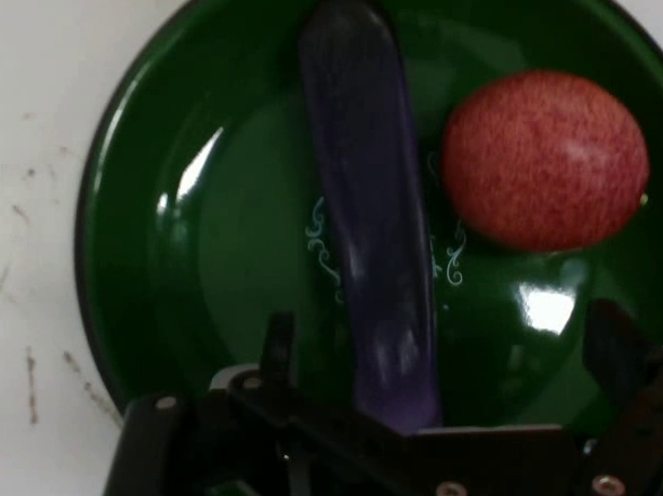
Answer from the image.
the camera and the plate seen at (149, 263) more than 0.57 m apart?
Nope
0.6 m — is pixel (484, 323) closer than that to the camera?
Yep
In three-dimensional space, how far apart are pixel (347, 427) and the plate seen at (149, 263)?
About 0.161 m
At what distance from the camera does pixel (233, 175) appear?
About 0.258 m
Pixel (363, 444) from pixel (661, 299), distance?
About 0.178 m
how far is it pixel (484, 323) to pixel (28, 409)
About 0.180 m
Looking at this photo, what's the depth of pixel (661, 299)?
About 0.242 m
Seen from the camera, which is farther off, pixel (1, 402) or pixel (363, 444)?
Pixel (1, 402)
